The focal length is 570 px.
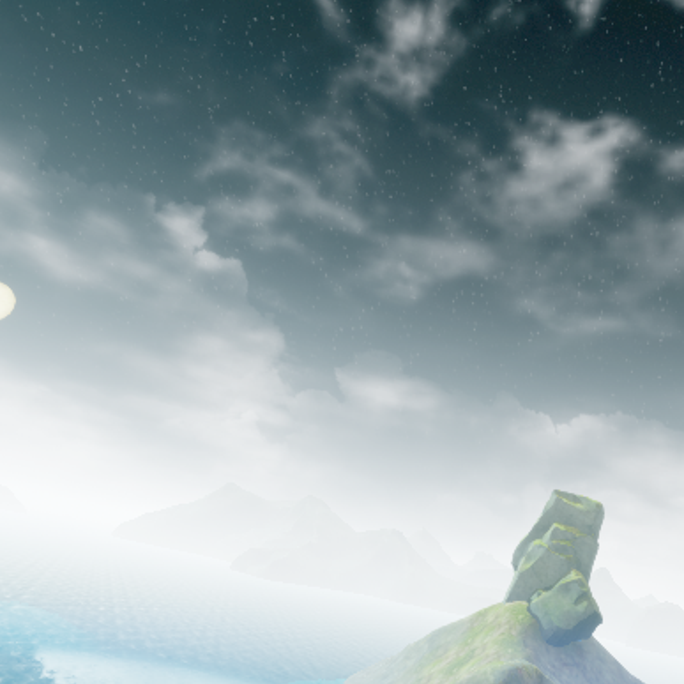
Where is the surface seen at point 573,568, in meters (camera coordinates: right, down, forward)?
(27.66, 26.05, 63.19)

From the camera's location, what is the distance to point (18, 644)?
81.2m

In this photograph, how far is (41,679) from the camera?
76334mm

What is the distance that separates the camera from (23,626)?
3369 inches

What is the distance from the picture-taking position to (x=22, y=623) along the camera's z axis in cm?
8722

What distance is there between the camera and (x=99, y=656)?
290 ft

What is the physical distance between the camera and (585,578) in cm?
6404

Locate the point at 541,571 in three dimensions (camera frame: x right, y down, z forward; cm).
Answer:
(2421, 2662, 6426)

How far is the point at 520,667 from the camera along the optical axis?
149ft

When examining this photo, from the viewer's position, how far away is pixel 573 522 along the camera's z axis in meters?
67.1

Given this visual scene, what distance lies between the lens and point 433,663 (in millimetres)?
61172

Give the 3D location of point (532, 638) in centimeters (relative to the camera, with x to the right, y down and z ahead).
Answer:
(2033, 3010, 5679)
